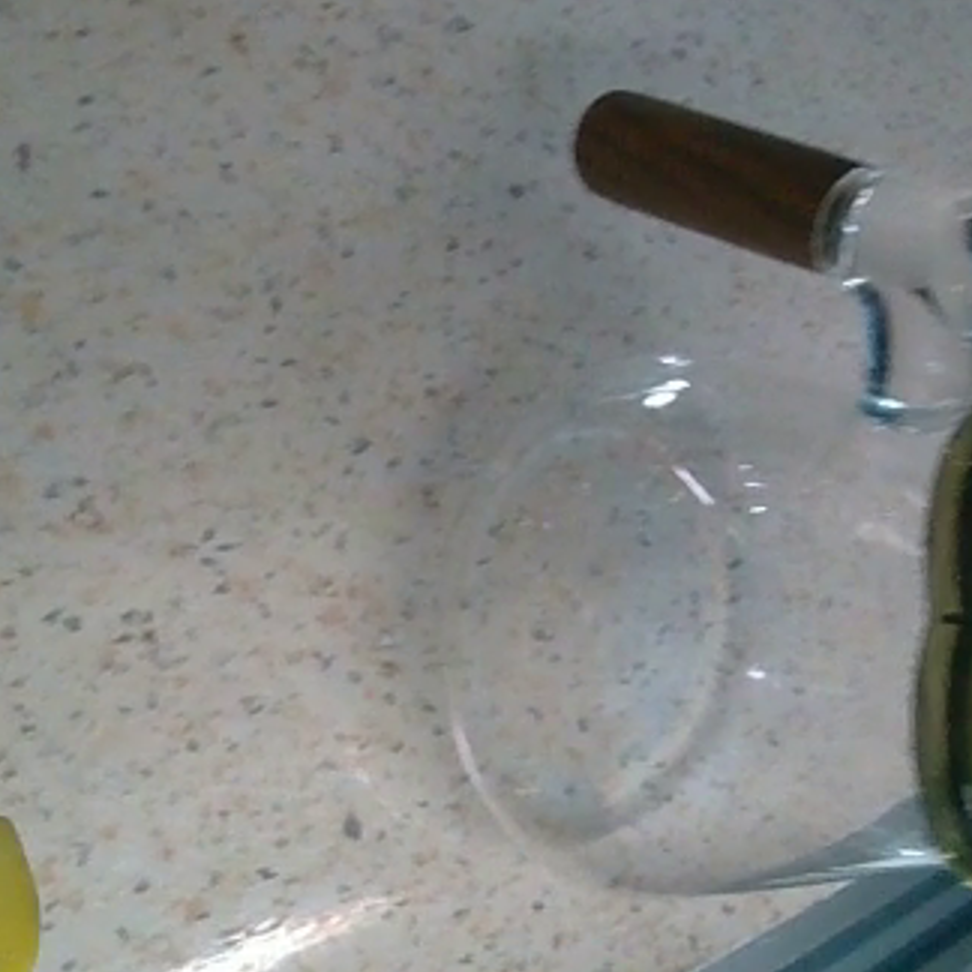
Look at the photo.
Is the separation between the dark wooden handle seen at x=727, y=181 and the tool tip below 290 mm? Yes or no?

yes

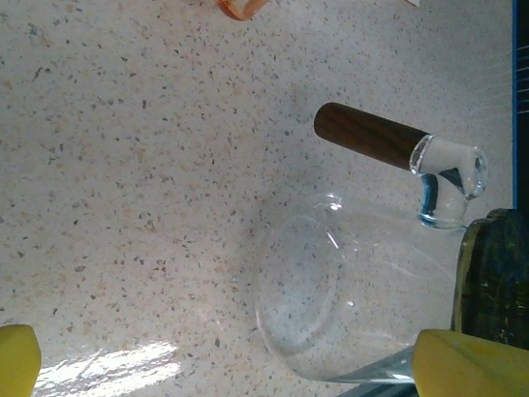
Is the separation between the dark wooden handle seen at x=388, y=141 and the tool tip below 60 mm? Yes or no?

no

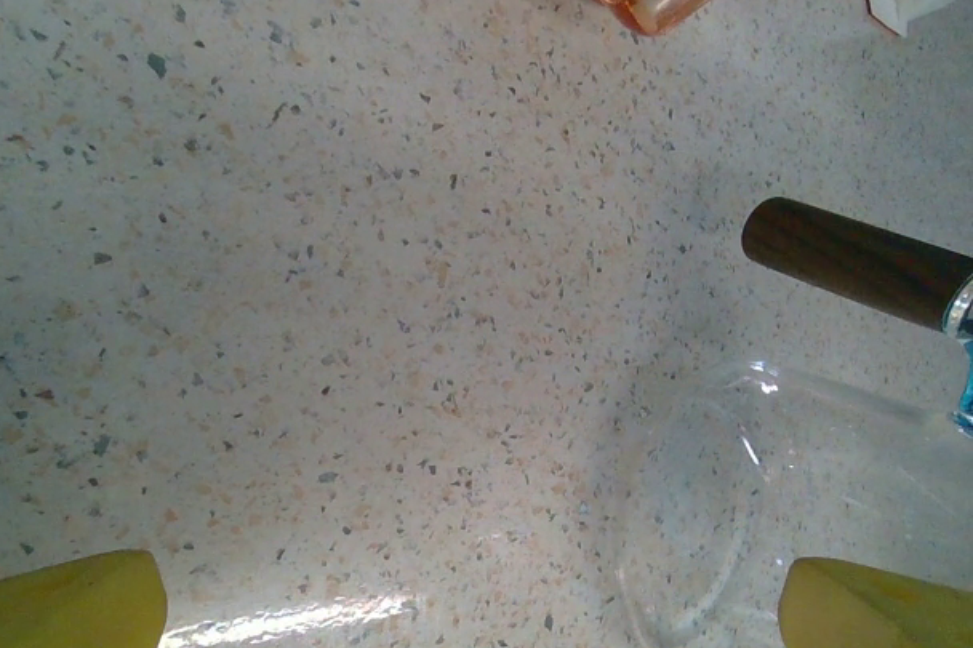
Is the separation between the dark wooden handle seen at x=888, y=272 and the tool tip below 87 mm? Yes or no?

no

